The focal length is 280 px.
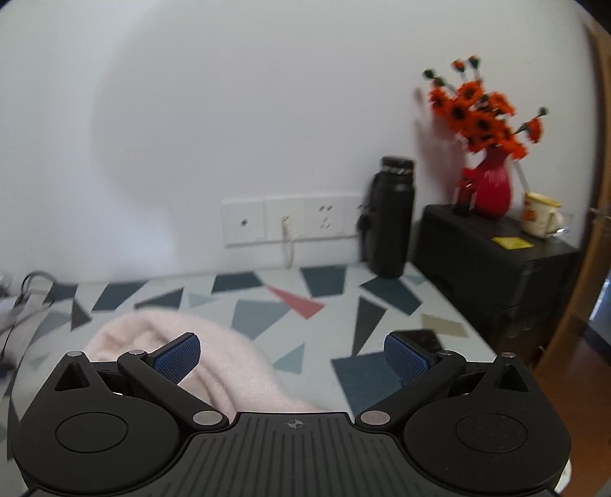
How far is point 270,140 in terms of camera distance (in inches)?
21.16

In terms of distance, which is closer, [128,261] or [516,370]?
[516,370]

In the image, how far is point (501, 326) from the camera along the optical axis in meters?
0.391

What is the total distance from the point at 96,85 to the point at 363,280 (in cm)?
73.4

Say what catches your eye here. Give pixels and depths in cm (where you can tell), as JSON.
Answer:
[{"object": "cream mug", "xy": [540, 218]}, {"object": "white socket strip", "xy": [290, 223], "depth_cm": 61.0}, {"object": "pink garment", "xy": [219, 360]}, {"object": "black bottle", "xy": [391, 218], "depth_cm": 53.9}, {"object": "table", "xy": [343, 302], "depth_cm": 52.1}, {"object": "black cabinet", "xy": [492, 267], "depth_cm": 40.1}]

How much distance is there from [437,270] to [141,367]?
1.999 feet

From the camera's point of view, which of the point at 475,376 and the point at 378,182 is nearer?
the point at 475,376

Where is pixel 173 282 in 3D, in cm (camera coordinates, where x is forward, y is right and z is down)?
(59.9, -26.3, 3.9)

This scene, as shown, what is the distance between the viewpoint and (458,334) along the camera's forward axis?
0.414m

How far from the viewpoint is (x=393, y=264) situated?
57.9cm

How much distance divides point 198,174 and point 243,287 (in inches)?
9.90

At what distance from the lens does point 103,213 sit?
0.539 meters

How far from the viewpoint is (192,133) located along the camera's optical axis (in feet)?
1.664

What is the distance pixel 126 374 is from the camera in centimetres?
7.4

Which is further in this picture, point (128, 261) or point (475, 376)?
point (128, 261)

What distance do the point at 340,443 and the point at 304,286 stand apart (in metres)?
0.524

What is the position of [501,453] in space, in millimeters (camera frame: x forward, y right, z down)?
(37, 44, 40)

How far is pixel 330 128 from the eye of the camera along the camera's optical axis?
1.780ft
